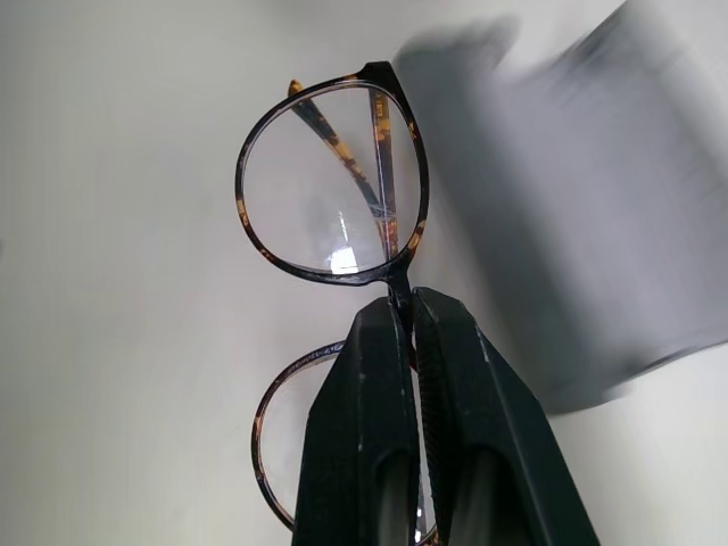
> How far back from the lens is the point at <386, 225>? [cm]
It's roughly 11.4 centimetres from the lens.
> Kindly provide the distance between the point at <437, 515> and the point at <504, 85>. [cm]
The distance is about 20.4 centimetres.
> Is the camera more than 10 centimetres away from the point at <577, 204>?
Yes.
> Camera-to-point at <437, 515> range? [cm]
Looks like 7.0 centimetres.
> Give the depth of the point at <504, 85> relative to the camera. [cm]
I'd estimate 21.7 centimetres.
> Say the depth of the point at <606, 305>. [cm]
I'd estimate 18.5 centimetres.
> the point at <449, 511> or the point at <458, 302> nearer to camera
The point at <449, 511> is closer.
